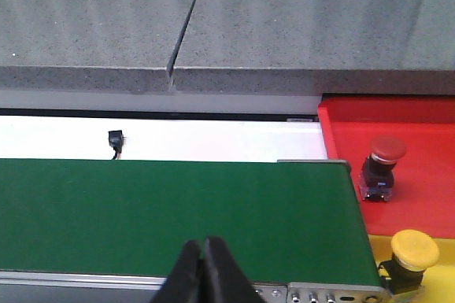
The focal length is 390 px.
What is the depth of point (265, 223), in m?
0.370
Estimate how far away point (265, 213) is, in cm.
37.8
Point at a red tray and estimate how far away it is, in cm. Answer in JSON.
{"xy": [420, 204], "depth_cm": 46.3}
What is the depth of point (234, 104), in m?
0.598
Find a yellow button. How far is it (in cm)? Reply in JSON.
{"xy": [416, 250], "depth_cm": 33.1}
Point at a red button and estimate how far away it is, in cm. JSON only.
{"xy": [387, 148], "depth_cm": 42.7}
